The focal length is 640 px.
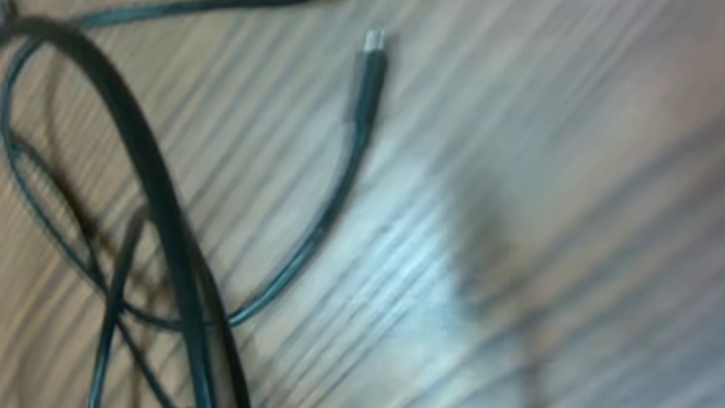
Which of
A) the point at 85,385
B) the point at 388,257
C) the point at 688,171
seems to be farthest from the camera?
the point at 85,385

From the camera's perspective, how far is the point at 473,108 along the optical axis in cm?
19.6

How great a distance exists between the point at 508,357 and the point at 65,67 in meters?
0.189

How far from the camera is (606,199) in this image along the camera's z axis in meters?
0.189

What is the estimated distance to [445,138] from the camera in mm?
199

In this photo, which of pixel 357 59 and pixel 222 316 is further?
pixel 222 316

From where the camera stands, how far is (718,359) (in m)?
0.186

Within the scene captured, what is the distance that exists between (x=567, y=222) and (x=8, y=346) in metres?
0.224

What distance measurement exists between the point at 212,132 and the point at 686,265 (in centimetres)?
14.7

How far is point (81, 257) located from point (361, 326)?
115mm

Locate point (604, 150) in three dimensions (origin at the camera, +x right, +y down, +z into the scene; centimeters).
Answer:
(6.5, -1.5, 18.8)

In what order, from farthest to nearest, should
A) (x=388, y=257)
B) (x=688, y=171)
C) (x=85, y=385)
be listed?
(x=85, y=385), (x=388, y=257), (x=688, y=171)

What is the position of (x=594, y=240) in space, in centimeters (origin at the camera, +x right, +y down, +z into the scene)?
(6.4, 1.0, 19.1)

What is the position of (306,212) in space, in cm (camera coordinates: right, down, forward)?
(-1.9, 0.3, 21.2)

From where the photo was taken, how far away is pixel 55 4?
23.0cm

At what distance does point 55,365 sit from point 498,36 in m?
0.208

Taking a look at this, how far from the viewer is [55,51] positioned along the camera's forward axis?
0.232 metres

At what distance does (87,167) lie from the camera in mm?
233

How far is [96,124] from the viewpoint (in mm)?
230

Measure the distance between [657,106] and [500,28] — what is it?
46mm

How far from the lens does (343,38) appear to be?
204 millimetres

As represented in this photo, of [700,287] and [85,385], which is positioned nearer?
[700,287]

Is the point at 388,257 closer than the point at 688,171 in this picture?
No
